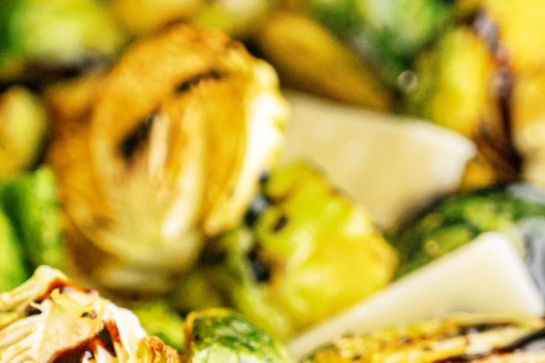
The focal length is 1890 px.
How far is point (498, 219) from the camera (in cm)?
23.4
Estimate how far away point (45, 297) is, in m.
0.201
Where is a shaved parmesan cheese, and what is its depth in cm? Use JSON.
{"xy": [441, 293], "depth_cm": 22.4}
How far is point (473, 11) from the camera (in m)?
0.252
